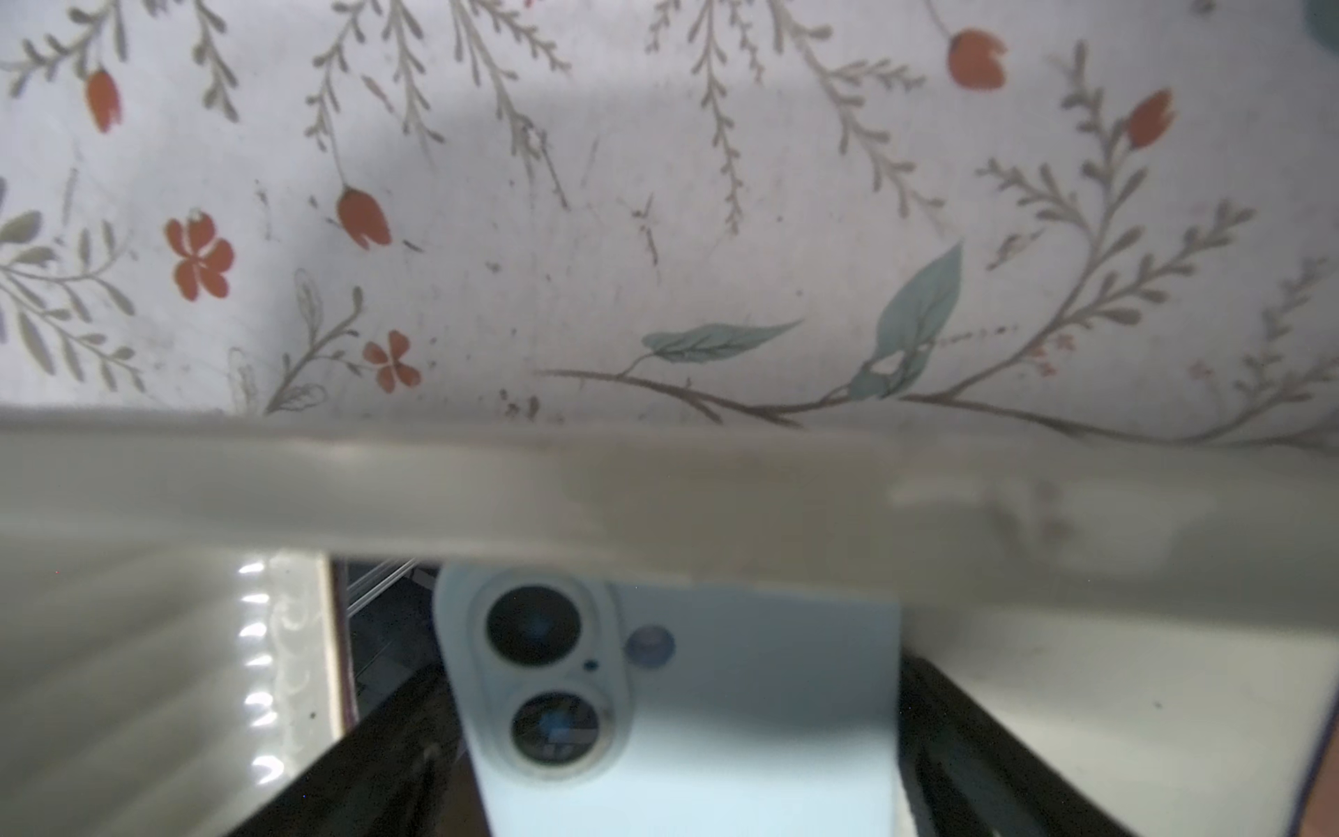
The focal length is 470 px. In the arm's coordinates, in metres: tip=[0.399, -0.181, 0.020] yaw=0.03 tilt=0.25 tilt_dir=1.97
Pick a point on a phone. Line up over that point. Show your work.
Phone: pixel (662, 710)
Spot straight below the gripper: (668, 683)
Offset right in the picture ≈ 0.000 m
Offset up in the picture ≈ 0.010 m, ignoring height (the point only appears below the landing spot because of the viewpoint)
Picture right, in the arm's axes = (cos(yaw), sin(yaw)) = (cos(0.03), sin(0.03)) = (1.000, 0.030)
Picture up, in the arm's axes = (-sin(yaw), cos(yaw)) = (-0.030, 1.000)
Move = offset right * picture right + offset up * picture up = 0.000 * (1.000, 0.030) + 0.010 * (-0.030, 1.000) = (0.000, 0.010) m
Target = tip + move = (0.399, -0.181) + (0.000, 0.010) = (0.399, -0.171) m
Distance to move = sqrt(0.000^2 + 0.010^2) = 0.010 m
Lined up before moving (within 0.02 m)? 0.010 < 0.02, so yes
